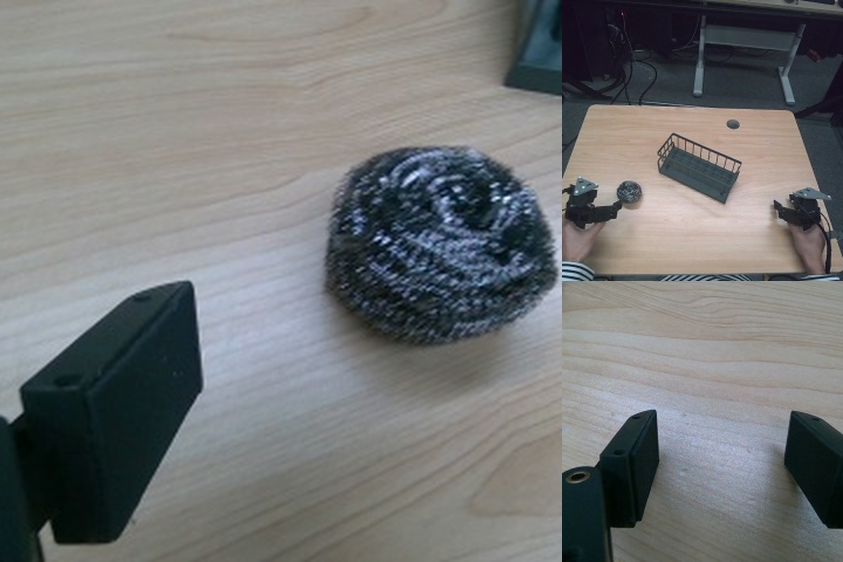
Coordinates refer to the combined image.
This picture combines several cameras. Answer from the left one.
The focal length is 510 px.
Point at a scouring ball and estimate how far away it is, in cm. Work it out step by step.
Position in the image: (441, 244)
Opposite edges: (328, 244), (551, 244)
Span in pixels = 551 - 328 = 223 px
Actual span ≈ 6.6 cm
Distance from the camera = focal length * actual span / span in pixels = 510 * 6.6 / 223 = 15.1 cm
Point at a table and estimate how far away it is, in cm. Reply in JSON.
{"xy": [90, 150], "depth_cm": 19.5}
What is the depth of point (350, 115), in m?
0.218
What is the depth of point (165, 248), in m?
0.178
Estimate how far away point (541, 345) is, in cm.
17.4
